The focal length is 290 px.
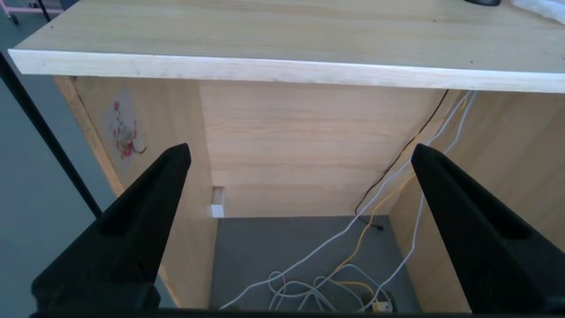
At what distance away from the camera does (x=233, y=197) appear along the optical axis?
1091 mm

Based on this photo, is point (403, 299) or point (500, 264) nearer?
point (500, 264)

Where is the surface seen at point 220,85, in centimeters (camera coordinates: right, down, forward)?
(-15.1, -20.8, 74.6)

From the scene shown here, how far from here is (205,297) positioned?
35.56 inches

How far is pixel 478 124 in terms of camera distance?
0.776 m

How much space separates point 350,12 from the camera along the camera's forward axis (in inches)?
12.02

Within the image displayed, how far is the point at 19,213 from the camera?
1.213 metres

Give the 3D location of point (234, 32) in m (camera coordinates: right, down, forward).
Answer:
(-0.040, -0.120, 0.259)

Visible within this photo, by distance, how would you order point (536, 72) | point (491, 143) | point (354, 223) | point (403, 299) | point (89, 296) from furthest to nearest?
1. point (354, 223)
2. point (403, 299)
3. point (491, 143)
4. point (536, 72)
5. point (89, 296)

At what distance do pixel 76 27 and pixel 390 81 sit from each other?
0.274 meters

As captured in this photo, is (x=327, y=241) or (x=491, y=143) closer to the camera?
(x=491, y=143)

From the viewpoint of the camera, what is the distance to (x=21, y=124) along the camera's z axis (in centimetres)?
148.3

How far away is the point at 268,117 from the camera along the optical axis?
83.9 centimetres

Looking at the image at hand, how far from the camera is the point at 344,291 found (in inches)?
41.10

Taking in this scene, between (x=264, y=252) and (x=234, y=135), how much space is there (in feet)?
1.567

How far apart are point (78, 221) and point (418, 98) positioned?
4.458 ft

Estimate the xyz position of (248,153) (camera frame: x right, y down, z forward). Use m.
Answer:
(-0.099, -0.042, 0.936)

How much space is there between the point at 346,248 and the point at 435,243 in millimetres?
318

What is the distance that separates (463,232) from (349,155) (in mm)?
902

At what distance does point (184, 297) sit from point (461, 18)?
2.268ft

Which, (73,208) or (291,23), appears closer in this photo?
(291,23)

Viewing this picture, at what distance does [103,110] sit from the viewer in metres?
0.292

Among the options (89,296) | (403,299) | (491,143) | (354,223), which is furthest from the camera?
(354,223)
